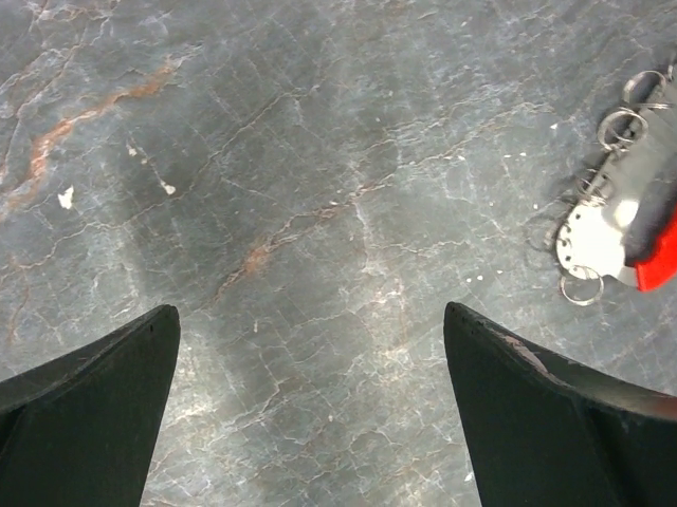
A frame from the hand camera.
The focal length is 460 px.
Please determine how far apart the surface at <584, 237> and the surface at <81, 292> are.
A: 16.9 centimeters B: 29.3 centimeters
Answer: B
Can you tell how far the surface at <640, 306> is from the camera?
A: 16.0 centimeters B: 31.7 centimeters
Answer: B
Compute the depth of the surface at <150, 112> in camera coordinates.
A: 21.7 centimeters B: 42.7 centimeters C: 11.0 centimeters D: 84.3 centimeters
Answer: A
